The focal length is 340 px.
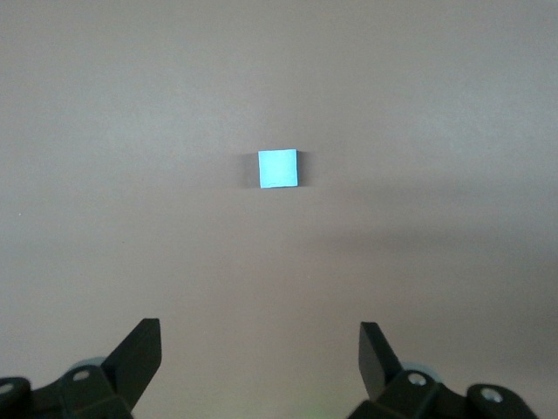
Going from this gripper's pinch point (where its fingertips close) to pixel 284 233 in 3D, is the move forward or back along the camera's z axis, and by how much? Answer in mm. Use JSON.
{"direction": "forward", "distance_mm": 460}

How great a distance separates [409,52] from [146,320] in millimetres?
596

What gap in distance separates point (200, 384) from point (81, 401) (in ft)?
2.176

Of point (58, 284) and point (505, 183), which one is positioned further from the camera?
point (58, 284)

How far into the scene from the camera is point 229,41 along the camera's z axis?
57.1 cm

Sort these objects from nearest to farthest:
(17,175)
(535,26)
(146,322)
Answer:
(146,322), (535,26), (17,175)

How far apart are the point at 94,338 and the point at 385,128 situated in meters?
0.684

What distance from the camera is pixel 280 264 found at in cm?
63.4

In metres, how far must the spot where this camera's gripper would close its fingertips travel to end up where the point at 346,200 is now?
0.474

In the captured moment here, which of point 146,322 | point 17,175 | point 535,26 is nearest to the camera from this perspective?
point 146,322

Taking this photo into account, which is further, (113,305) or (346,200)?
(113,305)

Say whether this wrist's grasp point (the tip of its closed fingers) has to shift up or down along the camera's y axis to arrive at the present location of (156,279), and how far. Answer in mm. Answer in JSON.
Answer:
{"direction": "down", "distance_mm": 64}

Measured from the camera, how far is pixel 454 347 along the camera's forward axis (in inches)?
25.70

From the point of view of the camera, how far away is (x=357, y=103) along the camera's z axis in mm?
585

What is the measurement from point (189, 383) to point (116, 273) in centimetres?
26.5

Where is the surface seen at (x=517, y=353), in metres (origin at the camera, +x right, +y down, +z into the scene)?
(0.458, 0.272, 0.651)

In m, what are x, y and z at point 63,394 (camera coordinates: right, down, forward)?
(-0.063, 0.052, 0.097)

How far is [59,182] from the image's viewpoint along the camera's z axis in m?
0.614

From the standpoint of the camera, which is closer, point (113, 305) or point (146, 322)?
point (146, 322)

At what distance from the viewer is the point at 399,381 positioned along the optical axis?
0.107 metres

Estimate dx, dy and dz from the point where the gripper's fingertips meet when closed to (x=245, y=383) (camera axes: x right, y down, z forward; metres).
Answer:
(-0.063, 0.280, 0.511)

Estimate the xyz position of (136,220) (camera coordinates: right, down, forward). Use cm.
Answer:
(-26.9, 1.3, 62.4)

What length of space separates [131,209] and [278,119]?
0.316 m

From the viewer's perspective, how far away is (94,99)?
23.19 inches

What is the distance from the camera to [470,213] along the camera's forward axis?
0.613m

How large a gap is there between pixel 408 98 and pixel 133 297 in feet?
2.047

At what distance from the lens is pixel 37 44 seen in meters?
0.576
